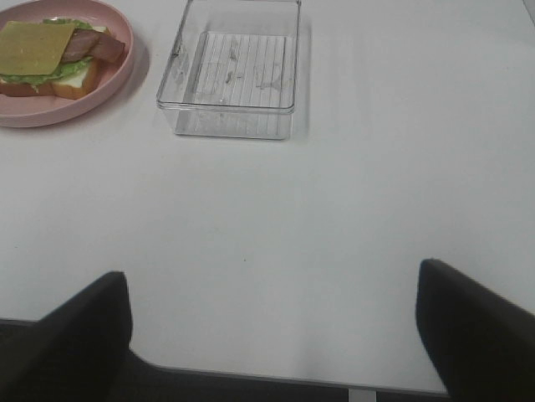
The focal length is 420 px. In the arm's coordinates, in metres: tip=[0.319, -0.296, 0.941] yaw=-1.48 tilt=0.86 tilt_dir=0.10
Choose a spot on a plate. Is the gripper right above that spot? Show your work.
Plate: at (118, 84)
Spot straight below the gripper: (264, 366)
Offset right in the picture ≈ -0.156 m
Offset up in the picture ≈ 0.281 m
Picture right, in the arm's axes = (cos(yaw), sin(yaw)) = (cos(-1.48), sin(-1.48)) = (0.091, -0.996)
Picture up, in the arm's axes = (-sin(yaw), cos(yaw)) = (0.996, 0.091)
Move = offset right · picture right + offset up · picture up = -0.156 · (0.091, -0.996) + 0.281 · (0.996, 0.091) = (0.266, 0.181) m
Goal = tip + move = (0.319, -0.296) + (0.266, 0.181) = (0.585, -0.115) m
Length of the move = √(0.266² + 0.181²) = 0.322 m
Lined up (within 0.02 m)? 0.322 ≥ 0.02, so no
